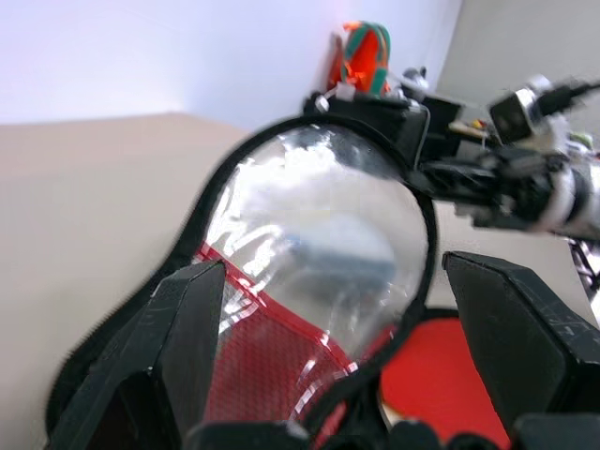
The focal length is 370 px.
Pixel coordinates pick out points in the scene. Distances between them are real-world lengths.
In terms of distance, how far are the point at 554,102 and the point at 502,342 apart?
0.817 ft

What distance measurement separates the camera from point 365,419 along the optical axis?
0.189m

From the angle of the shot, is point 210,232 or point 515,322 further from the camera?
point 210,232

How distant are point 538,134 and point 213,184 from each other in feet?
0.759

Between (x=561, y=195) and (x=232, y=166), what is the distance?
0.234 meters

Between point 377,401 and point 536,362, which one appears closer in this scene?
point 536,362

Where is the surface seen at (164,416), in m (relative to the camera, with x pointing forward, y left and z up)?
(0.060, 0.022, -0.031)

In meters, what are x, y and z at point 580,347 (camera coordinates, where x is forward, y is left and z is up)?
(0.059, -0.046, -0.020)

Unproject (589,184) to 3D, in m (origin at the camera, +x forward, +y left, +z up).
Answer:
(0.272, -0.217, 0.032)

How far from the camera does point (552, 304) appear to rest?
6.9cm

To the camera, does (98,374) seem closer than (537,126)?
Yes

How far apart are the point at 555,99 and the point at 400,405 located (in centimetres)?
22.9

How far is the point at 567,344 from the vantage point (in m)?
0.060

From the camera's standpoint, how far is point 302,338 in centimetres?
19.0

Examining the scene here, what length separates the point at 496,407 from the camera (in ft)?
0.259

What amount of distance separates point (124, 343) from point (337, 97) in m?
1.265

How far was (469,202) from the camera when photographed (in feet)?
0.876

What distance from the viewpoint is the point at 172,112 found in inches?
30.72

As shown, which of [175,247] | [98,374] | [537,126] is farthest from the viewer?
[537,126]

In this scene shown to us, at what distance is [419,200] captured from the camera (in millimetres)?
258

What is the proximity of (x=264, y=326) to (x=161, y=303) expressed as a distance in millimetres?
121

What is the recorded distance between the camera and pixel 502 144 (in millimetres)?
279

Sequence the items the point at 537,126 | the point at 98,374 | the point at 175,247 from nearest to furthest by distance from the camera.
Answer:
the point at 98,374
the point at 175,247
the point at 537,126
